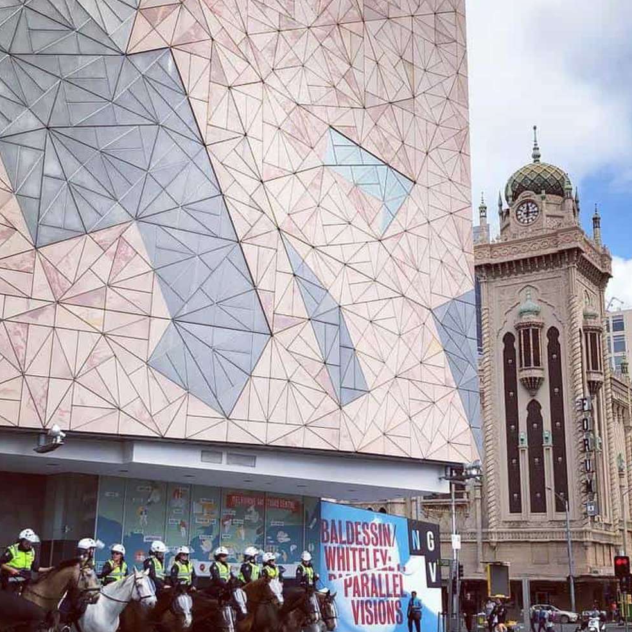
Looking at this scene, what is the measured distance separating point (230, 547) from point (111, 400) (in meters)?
9.50

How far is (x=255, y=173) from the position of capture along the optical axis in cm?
3190

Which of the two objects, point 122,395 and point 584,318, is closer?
point 122,395

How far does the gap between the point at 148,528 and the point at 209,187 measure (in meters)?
12.0

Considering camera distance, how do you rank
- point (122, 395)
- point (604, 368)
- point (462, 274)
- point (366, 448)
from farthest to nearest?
point (604, 368) > point (462, 274) > point (366, 448) > point (122, 395)

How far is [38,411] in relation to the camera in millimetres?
25250

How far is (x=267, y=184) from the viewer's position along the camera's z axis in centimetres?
3217

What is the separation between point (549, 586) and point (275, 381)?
1996 inches

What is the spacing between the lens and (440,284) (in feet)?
123

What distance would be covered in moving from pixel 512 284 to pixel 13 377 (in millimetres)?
61247

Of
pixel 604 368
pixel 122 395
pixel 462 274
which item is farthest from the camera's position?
pixel 604 368

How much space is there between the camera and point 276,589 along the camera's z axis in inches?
771

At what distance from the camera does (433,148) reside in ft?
128

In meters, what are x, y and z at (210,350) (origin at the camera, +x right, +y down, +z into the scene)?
(-3.46, 1.13, 29.08)

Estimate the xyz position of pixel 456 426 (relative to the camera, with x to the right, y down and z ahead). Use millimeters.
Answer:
(5681, 4444, 35867)

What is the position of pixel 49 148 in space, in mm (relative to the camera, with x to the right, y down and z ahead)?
(-8145, -5121, 27193)

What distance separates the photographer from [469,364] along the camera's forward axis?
3754cm

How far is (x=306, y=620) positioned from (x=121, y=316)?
11.1 m

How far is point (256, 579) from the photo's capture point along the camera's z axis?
19.8 m

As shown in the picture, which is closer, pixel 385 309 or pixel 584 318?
pixel 385 309

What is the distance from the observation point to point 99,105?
28.5 meters

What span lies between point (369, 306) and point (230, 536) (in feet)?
33.5
